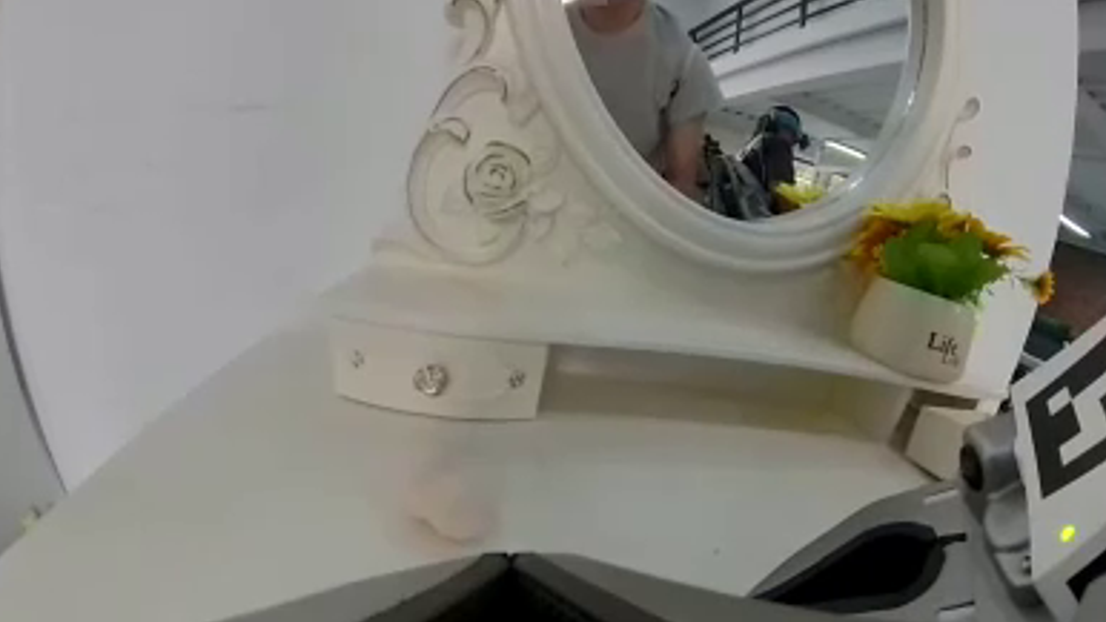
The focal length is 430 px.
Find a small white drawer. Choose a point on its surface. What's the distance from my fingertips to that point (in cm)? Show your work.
Where the fingertips would meet: pixel (533, 544), depth: about 11.0 cm
Small white drawer: pixel (402, 371), depth: about 32.9 cm
Forward = object depth - fingertip depth = 32.9 - 11.0 = 21.9 cm
Right of the fingertips: about -8.6 cm
Down from the fingertips: about -3.4 cm
Total distance = sqrt(forward^2 + right^2 + down^2) = sqrt(21.9^2 + (-8.6)^2 + (-3.4)^2) = 23.8 cm
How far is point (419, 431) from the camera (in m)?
0.327
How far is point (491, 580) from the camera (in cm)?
9.2
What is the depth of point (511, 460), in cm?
30.8
